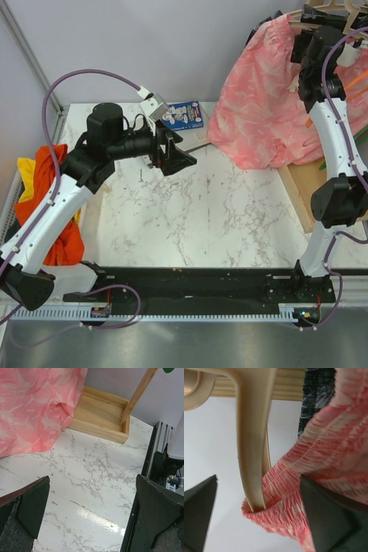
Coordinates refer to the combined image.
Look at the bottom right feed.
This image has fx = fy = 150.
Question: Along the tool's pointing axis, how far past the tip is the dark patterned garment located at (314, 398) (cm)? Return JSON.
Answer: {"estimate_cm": 5.5}

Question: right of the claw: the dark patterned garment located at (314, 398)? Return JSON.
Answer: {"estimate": true}

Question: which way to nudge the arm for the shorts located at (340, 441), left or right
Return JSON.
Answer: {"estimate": "right"}

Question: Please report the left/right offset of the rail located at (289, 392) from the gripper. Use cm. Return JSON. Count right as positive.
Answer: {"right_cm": 4.2}

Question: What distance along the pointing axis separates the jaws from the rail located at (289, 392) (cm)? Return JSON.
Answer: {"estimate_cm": 12.2}

